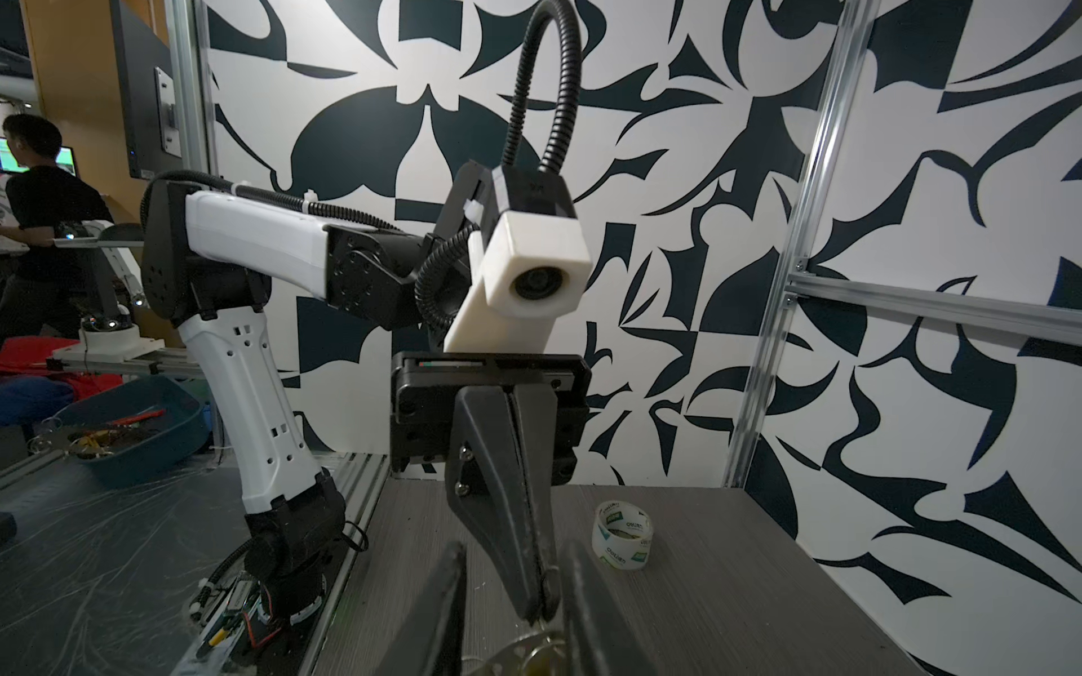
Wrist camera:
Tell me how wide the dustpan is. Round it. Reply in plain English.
I can't find the dustpan in this picture.
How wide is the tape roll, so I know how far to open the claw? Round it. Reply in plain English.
Close to 3 inches.
